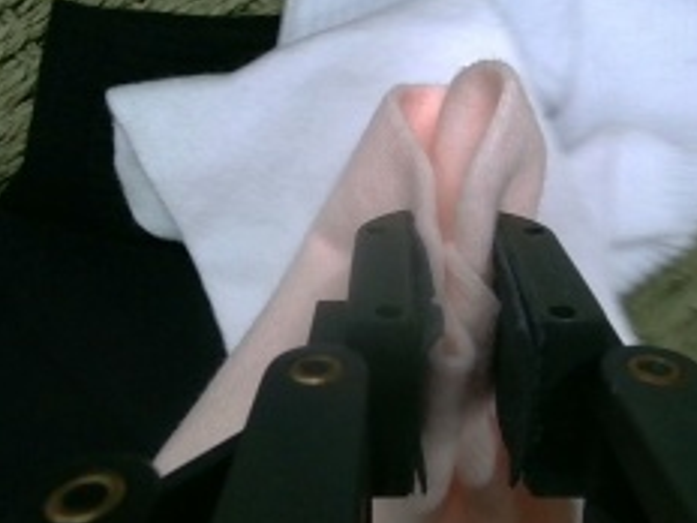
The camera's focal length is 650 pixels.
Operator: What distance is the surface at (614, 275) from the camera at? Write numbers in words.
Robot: fifteen centimetres
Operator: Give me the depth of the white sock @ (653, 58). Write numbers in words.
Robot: sixteen centimetres
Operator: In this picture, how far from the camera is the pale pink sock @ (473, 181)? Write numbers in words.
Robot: ten centimetres
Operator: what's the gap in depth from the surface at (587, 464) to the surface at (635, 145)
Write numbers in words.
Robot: six centimetres
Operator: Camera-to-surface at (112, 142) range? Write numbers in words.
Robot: fifteen centimetres
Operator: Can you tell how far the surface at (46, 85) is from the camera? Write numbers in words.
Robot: fifteen centimetres
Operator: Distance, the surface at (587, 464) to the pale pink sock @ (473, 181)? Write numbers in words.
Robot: four centimetres
